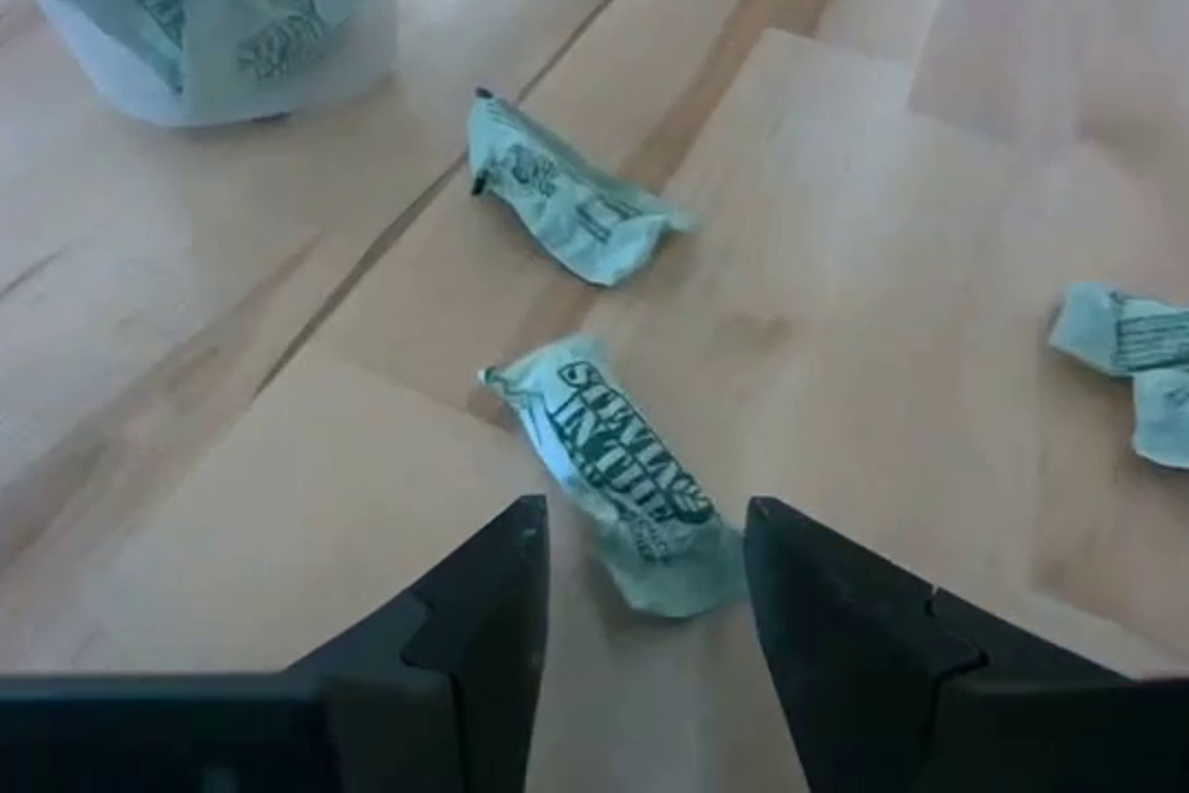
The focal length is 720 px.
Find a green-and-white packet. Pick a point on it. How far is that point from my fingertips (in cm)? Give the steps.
Where the fingertips would meet: pixel (651, 527), depth ≈ 11.0 cm
Green-and-white packet: pixel (670, 547), depth ≈ 10.7 cm
Ahead = object depth - fingertip depth = 10.7 - 11.0 = -0.3 cm
Right of the fingertips ≈ 0.3 cm
Down from the fingertips ≈ 0.3 cm
Distance = √(ahead² + right² + down²) = √((-0.3)² + 0.3² + 0.3²) = 0.5 cm
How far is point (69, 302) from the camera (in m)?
0.132
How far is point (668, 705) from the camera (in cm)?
10.1
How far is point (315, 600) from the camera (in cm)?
10.5
